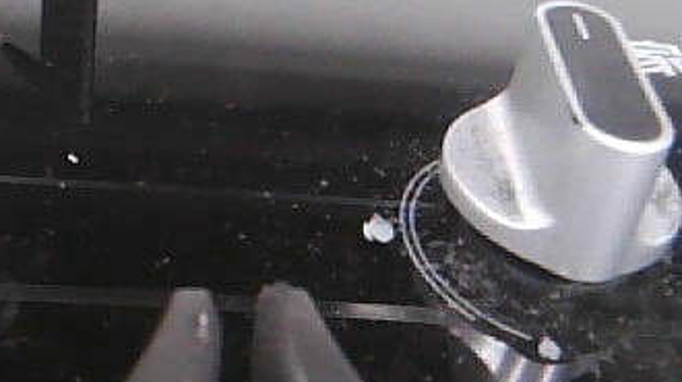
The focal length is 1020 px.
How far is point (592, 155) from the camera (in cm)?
16.1
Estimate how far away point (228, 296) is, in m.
0.175
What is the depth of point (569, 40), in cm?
18.2
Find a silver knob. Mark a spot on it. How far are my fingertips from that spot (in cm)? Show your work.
Where the fingertips would meet: at (239, 363), depth ≈ 11.6 cm
Silver knob: at (556, 168), depth ≈ 16.9 cm
Ahead = object depth − fingertip depth = 16.9 − 11.6 = 5.3 cm
Right of the fingertips ≈ 5.2 cm
Down from the fingertips ≈ -1.7 cm
Straight-line distance = √(ahead² + right² + down²) = √(5.3² + 5.2² + (-1.7)²) = 7.6 cm
